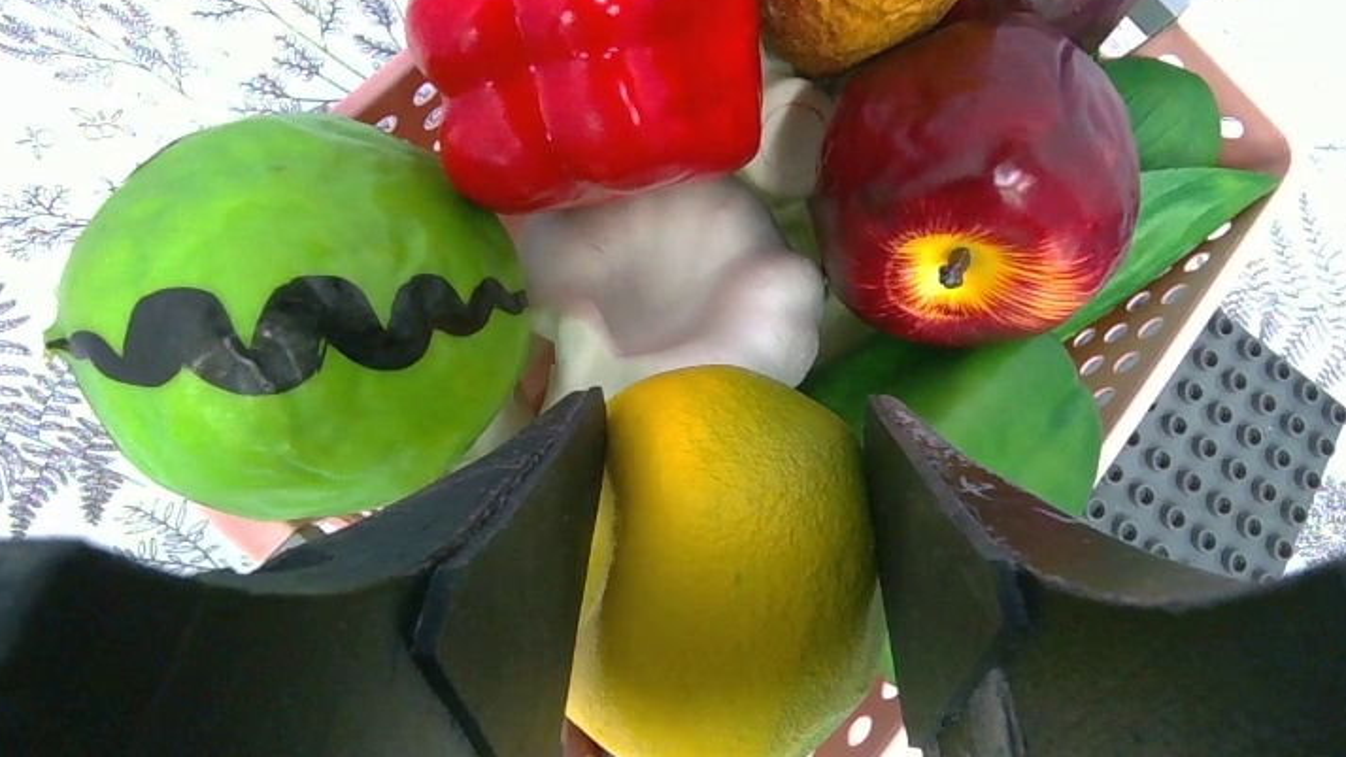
If this image were rotated 180 degrees, on which side of the red pepper near (582, 10) would the dark red apple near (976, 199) be, left or right?
left
To swap the places of the dark red apple and the red pepper near (582, 10), which way in the image must the red pepper near (582, 10) move, right or left?
right
If the image is read out row by row starting from the top, is the red pepper near (582, 10) reached before the dark red apple?
yes
Rejecting the object shown lower in the frame, which of the dark red apple or the red pepper near (582, 10) would be chosen?
the red pepper
